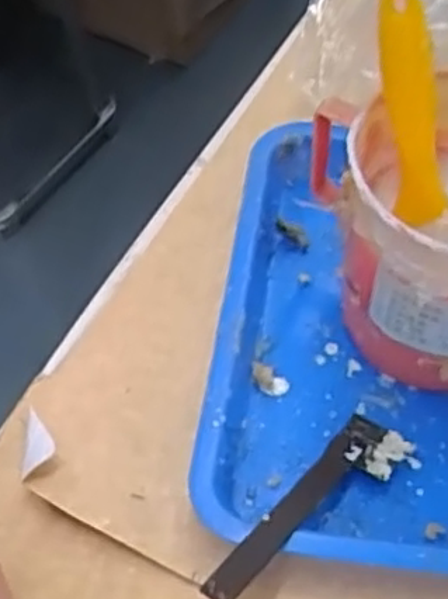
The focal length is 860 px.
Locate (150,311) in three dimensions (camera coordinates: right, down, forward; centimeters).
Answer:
(-4.2, 0.8, 50.5)

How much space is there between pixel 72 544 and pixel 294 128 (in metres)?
0.280

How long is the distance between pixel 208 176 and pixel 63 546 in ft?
0.832

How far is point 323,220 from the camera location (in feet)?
1.751

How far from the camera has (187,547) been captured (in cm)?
41.4

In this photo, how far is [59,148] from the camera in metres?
1.636

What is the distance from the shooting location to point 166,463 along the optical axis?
1.481 feet

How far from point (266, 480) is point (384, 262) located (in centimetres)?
12.9

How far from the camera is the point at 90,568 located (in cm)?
41.5

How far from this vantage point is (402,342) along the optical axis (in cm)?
43.6

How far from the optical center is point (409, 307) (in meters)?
0.409

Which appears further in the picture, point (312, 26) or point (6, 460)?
point (312, 26)

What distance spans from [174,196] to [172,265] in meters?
0.058

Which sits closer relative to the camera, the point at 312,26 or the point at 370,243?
the point at 370,243

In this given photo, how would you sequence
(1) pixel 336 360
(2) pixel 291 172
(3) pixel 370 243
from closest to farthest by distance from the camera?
1. (3) pixel 370 243
2. (1) pixel 336 360
3. (2) pixel 291 172

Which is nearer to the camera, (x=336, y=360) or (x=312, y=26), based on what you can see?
(x=336, y=360)

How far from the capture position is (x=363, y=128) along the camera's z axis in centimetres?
41.6

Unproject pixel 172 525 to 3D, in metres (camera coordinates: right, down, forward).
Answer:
(-0.026, 0.113, 0.423)

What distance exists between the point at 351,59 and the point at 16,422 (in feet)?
1.013

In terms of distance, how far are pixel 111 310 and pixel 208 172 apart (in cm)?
11.7

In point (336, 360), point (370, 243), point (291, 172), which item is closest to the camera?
point (370, 243)

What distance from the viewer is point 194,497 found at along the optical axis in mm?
409

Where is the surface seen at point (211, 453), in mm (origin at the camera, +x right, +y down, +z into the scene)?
(-6, 76, 421)
